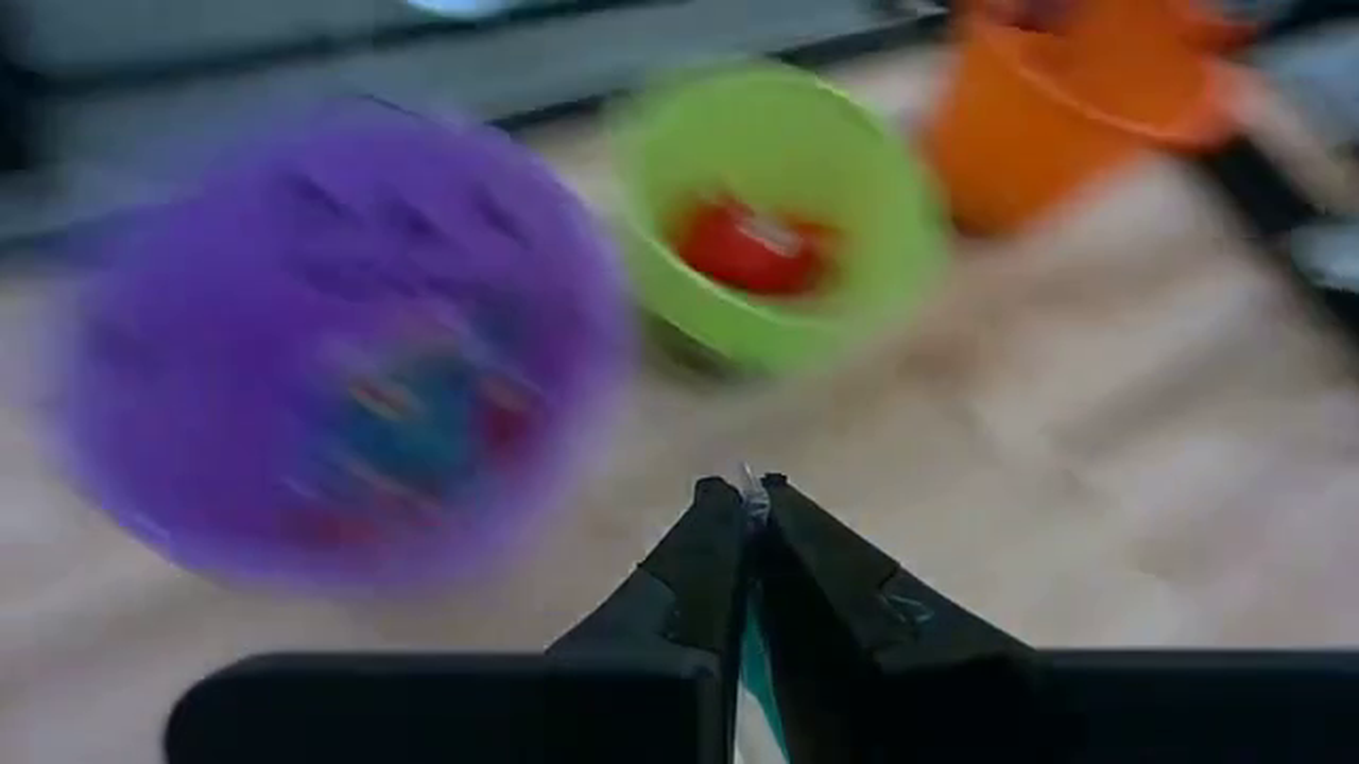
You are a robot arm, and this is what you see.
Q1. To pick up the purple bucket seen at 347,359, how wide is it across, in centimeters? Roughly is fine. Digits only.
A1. 17

